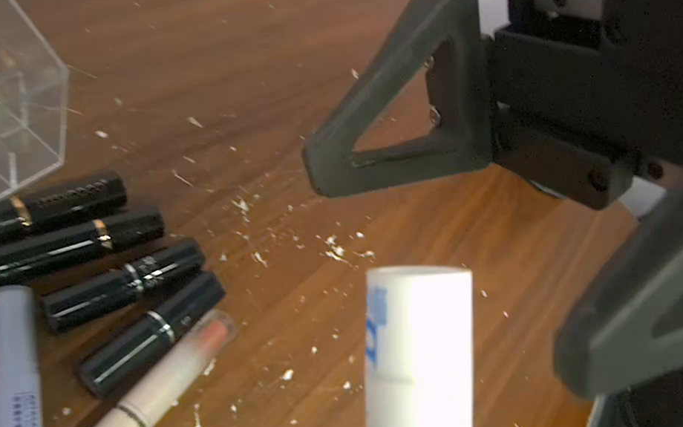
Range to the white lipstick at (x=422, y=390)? 8.0 cm
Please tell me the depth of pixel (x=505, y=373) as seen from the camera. 37.2 cm
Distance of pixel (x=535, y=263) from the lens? 44.7 cm
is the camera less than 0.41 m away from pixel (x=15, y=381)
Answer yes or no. yes
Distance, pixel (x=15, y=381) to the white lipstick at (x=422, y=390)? 22.4 cm
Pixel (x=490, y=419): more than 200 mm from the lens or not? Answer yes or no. yes
